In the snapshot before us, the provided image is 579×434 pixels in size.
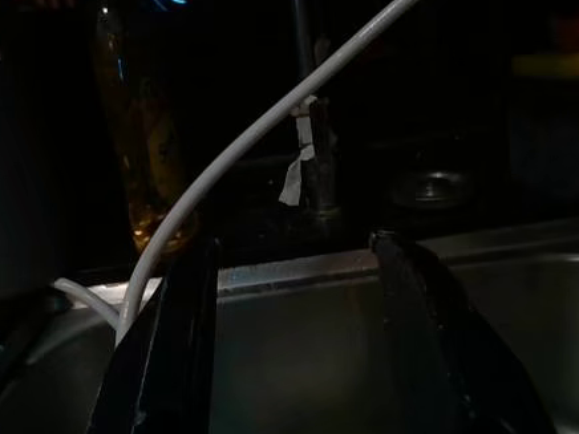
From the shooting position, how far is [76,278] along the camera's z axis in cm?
45.7

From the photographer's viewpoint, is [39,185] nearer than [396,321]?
No

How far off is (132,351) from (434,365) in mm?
42

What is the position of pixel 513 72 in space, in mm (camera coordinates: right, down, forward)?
(199, -130, 479)

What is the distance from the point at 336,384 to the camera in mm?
461

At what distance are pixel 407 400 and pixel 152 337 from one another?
40 mm

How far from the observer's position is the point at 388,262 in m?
0.10

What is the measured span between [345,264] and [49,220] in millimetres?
249

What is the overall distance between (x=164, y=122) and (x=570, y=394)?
1.308ft

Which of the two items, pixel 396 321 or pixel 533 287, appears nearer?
pixel 396 321

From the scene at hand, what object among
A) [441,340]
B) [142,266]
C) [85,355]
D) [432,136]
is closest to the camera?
[441,340]

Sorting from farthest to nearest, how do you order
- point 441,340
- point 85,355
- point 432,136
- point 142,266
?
point 432,136 → point 85,355 → point 142,266 → point 441,340

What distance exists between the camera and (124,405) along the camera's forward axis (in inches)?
2.58

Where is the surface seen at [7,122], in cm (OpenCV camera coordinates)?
(-21.6, -7.2, 39.1)

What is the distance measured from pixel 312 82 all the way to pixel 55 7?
280mm

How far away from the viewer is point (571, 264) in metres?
0.43

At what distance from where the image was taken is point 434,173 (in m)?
0.51

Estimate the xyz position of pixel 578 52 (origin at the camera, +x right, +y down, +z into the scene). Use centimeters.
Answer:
(23.0, -13.2, 43.1)

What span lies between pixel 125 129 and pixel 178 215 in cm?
13.6

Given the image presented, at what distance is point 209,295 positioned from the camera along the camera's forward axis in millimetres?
87

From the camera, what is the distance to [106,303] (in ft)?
1.44

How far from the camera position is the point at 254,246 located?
0.48 metres

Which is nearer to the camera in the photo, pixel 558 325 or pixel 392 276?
pixel 392 276
